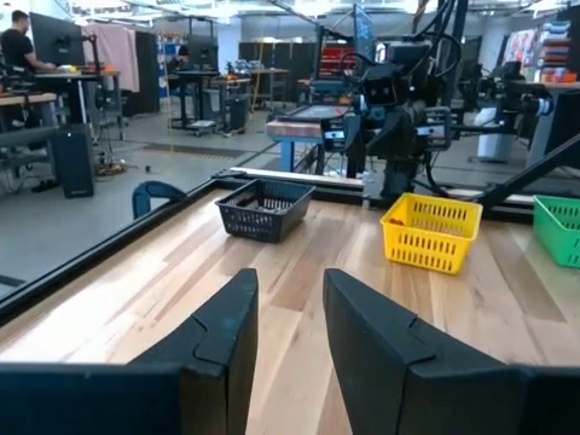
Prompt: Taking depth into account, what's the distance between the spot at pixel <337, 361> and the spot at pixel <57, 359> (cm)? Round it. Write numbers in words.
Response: Thirty-four centimetres

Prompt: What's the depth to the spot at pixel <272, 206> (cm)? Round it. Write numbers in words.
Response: Seventy-one centimetres

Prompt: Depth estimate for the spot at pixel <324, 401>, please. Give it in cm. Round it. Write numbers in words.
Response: Thirty-one centimetres

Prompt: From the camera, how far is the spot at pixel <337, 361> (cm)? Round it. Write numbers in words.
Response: Nine centimetres

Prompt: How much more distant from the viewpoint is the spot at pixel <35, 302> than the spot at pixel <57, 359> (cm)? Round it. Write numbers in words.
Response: Seven centimetres

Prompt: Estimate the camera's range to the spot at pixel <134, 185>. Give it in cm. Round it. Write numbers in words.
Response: Three hundred eighty-seven centimetres

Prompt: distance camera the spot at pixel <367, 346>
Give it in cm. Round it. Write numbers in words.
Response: Seven centimetres

